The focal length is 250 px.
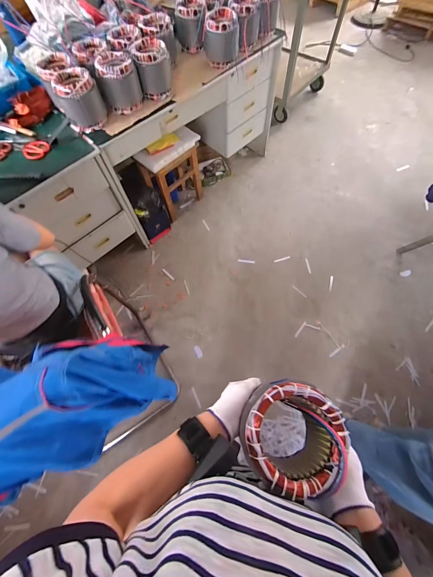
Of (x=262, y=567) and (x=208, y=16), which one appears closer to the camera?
(x=262, y=567)

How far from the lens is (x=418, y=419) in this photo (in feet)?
4.43

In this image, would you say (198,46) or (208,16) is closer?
(208,16)

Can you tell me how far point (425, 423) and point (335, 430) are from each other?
56.76 inches

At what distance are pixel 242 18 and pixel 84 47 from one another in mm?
734

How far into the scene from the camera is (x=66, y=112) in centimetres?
105.2

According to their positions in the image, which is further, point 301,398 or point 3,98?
point 3,98

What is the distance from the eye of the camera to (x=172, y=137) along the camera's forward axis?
1.46 meters

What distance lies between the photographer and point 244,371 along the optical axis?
4.656ft

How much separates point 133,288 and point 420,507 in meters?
1.58

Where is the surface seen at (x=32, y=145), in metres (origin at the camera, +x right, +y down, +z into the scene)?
(-0.781, -0.608, 1.077)

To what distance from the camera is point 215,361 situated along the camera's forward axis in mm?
1454

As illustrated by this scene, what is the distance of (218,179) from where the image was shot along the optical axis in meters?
2.05

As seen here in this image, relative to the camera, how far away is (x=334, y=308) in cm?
156.7

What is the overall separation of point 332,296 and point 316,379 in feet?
1.75

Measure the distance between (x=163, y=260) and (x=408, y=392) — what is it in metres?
1.66

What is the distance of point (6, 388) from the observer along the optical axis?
19.97 inches

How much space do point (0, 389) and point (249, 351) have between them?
3.749 ft

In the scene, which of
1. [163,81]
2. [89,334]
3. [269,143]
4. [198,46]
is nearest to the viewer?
[89,334]

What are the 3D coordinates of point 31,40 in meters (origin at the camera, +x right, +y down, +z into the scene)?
(-0.889, -1.194, 1.219)

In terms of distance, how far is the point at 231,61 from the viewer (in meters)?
1.26

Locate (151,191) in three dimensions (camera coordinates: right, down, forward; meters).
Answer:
(-0.401, -0.594, 1.555)

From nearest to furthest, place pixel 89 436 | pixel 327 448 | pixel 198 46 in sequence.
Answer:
1. pixel 327 448
2. pixel 89 436
3. pixel 198 46
